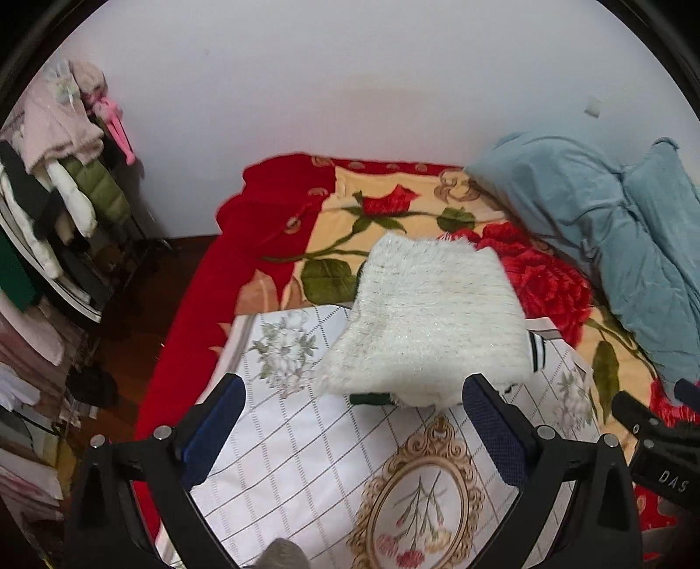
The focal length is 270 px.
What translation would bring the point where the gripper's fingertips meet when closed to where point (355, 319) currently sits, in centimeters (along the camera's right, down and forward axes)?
(0.6, -0.4, 21.1)

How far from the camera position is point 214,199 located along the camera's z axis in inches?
42.54

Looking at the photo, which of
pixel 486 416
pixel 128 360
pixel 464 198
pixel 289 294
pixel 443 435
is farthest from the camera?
pixel 128 360

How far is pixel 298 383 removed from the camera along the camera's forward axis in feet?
1.425

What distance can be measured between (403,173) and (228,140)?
2.207 feet

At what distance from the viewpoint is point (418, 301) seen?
13.74 inches

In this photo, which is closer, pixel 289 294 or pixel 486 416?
pixel 486 416

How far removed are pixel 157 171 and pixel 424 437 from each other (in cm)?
143.2

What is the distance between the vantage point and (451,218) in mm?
659

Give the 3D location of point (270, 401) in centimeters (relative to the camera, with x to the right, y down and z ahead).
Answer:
(-13.5, 17.7, 41.2)

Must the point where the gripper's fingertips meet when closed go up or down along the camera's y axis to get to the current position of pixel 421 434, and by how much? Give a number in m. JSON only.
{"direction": "down", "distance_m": 0.183}

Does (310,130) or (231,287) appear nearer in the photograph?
(231,287)

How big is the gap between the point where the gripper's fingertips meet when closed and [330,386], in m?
0.196

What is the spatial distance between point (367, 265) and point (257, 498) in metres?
0.403

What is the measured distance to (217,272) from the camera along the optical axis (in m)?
0.581

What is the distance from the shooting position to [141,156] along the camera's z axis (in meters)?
0.846

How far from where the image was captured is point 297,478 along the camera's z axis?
0.338 meters

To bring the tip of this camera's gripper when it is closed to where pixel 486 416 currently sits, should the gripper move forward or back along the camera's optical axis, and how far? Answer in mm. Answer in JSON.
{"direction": "back", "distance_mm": 41}

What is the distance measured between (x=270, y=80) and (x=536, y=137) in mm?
812

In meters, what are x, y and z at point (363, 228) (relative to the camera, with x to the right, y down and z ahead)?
(0.031, -0.163, 0.647)

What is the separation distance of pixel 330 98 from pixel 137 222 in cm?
134.8

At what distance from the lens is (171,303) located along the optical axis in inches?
42.28

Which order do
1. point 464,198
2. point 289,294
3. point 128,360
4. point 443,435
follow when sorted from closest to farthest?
point 443,435 < point 289,294 < point 464,198 < point 128,360

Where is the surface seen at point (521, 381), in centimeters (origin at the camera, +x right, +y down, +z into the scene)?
(24.7, 12.5, 31.7)

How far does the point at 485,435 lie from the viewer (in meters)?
0.089

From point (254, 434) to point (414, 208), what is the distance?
0.646 meters
